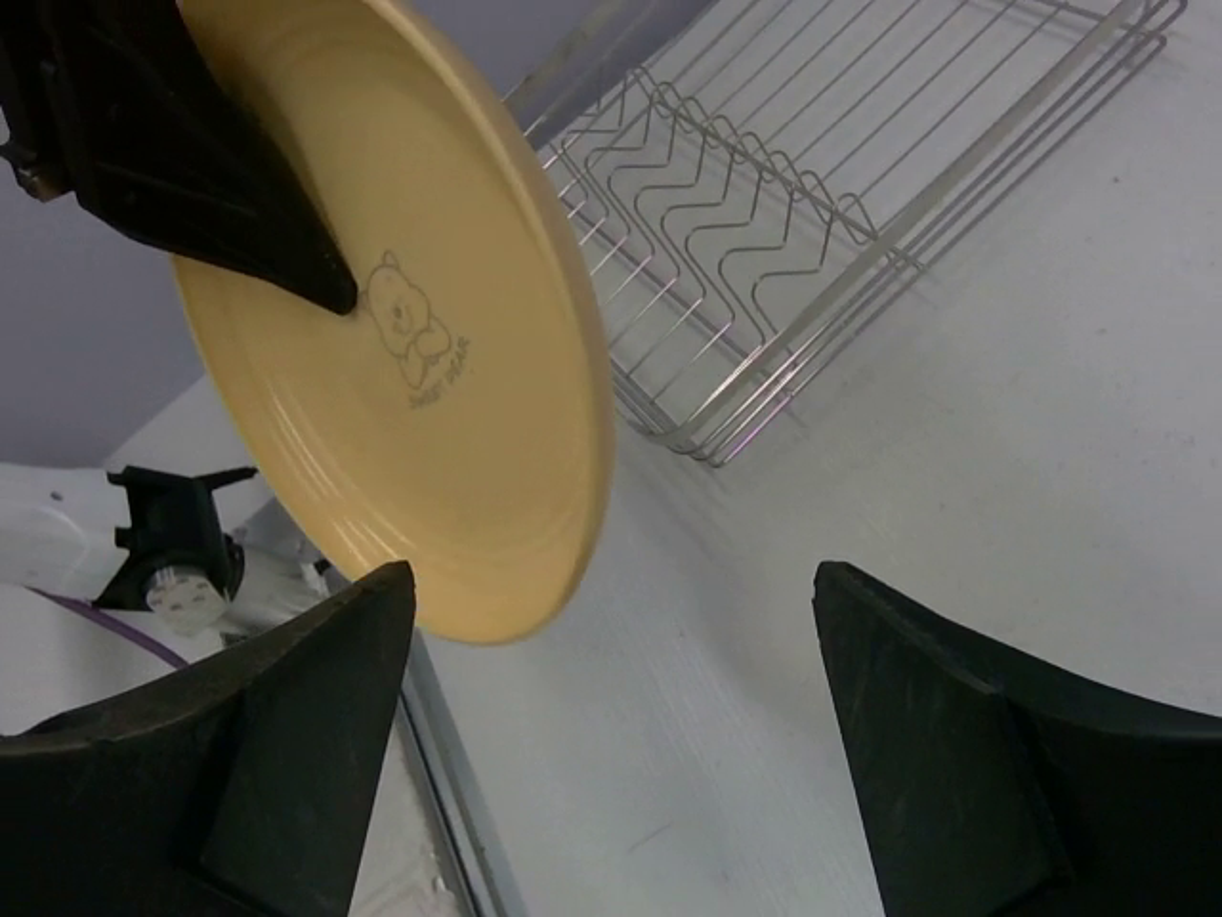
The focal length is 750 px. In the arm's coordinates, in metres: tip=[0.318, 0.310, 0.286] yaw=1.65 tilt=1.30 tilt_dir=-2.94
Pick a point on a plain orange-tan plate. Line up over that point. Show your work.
Plain orange-tan plate: at (430, 428)
Where the gripper would land: (844, 724)
Offset right in the image ≈ -0.084 m
Offset up in the image ≈ 0.073 m
Image right, in the arm's axes = (cos(yaw), sin(yaw)) = (cos(1.65), sin(1.65)) = (-0.079, 0.997)
Image up, in the arm's axes = (-sin(yaw), cos(yaw)) = (-0.997, -0.079)
Move = offset right × image right + offset up × image up = -0.084 × (-0.079, 0.997) + 0.073 × (-0.997, -0.079) = (-0.066, -0.090) m
New position = tip + move = (0.318, 0.310) + (-0.066, -0.090) = (0.252, 0.220) m
Length of the move = √((-0.066)² + (-0.090)²) = 0.112 m
Lined up already (within 0.02 m)? 0.112 ≥ 0.02, so no
